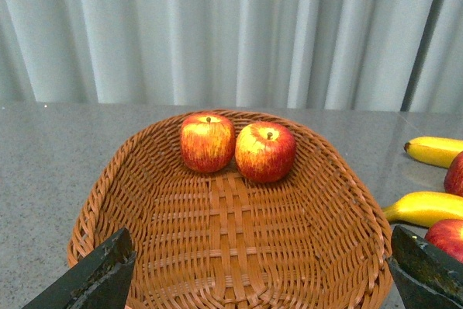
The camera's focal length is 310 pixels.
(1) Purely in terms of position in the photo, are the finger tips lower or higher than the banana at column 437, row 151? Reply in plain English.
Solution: In the photo, the finger tips appear lower than the banana at column 437, row 151.
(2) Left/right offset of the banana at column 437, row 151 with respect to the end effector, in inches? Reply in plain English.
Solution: To line the gripper up with the banana at column 437, row 151, it needs to move 11.4 inches right.
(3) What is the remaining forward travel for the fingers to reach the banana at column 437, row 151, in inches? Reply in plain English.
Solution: Projected onto the approach axis, the distance from the fingertips to the banana at column 437, row 151 comes to 12.1 inches.
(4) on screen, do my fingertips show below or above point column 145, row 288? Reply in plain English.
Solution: In the photo, the fingertips are above point column 145, row 288.
